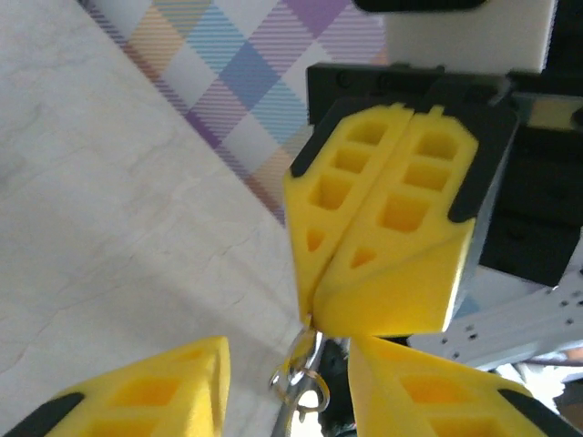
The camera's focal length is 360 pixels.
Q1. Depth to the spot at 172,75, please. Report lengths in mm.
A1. I'd estimate 697 millimeters.

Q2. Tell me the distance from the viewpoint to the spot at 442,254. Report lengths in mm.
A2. About 75 millimeters.

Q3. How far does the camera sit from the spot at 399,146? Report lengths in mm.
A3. The depth is 96 millimeters.

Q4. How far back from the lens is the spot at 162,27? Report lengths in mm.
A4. I'd estimate 666 millimeters.

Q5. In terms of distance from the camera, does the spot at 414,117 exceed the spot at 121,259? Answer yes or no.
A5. No

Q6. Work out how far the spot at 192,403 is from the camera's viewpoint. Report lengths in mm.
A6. 63 millimeters.

